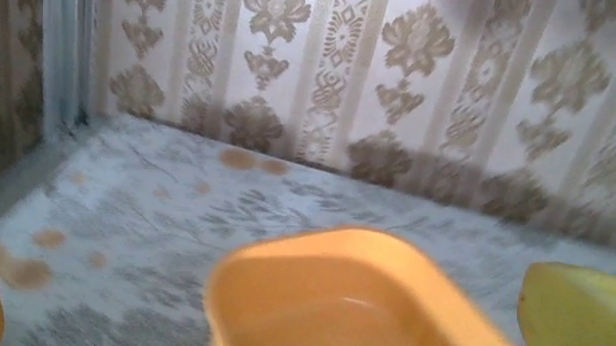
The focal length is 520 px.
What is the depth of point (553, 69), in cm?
48.1
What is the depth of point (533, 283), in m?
0.09
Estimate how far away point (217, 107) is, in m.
0.59
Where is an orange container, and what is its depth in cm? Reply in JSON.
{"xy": [340, 327], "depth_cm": 37.2}
